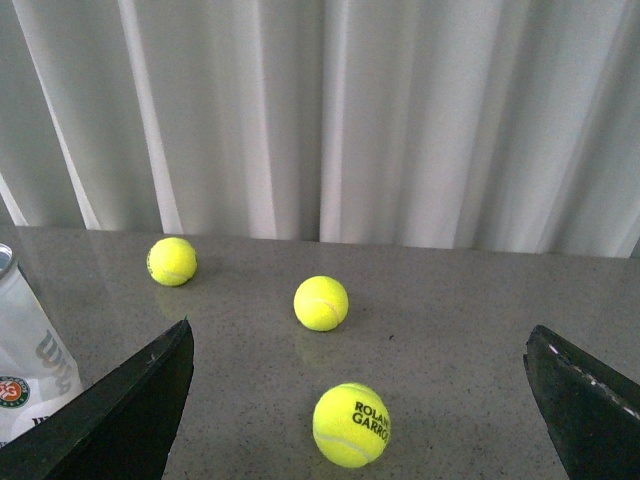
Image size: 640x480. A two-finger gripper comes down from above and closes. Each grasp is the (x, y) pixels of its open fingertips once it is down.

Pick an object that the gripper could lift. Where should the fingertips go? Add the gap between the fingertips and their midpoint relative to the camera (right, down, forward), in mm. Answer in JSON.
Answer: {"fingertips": [[143, 264], [200, 263]], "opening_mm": 80, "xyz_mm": [-212, 27, 567]}

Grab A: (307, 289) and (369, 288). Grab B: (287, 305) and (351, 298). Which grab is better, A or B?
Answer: B

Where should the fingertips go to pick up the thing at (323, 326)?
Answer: [[290, 294], [351, 318]]

